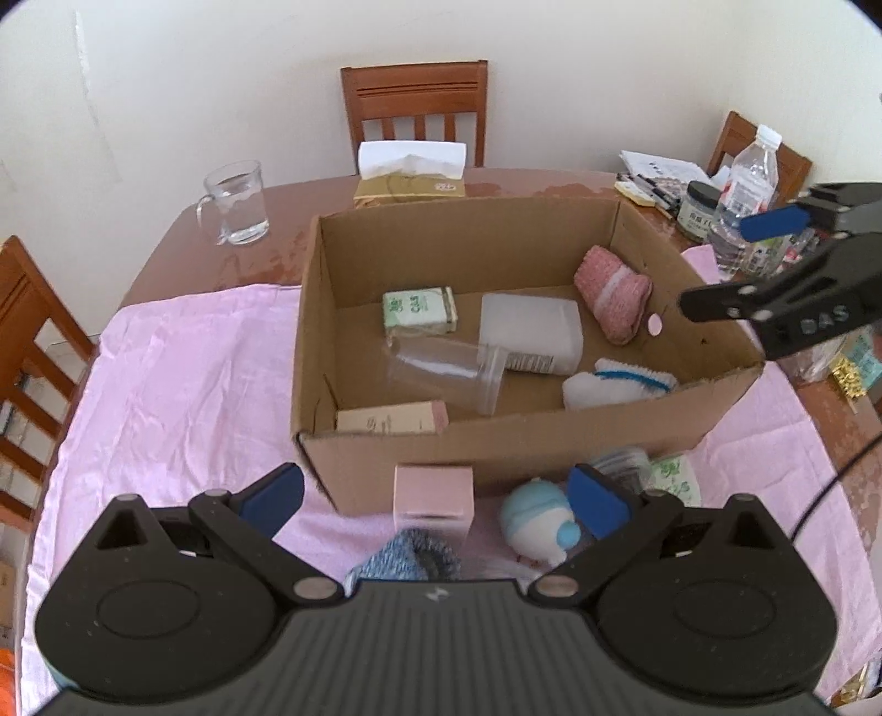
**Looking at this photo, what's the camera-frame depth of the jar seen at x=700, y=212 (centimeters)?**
46.8 cm

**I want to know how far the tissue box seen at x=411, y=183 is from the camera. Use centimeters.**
45.4 cm

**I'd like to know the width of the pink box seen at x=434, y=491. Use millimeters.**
38 mm

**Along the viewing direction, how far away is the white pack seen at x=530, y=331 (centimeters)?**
31.8 cm

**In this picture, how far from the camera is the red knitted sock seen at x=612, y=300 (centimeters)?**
33.7 cm

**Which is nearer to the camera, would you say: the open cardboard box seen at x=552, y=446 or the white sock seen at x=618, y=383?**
the open cardboard box

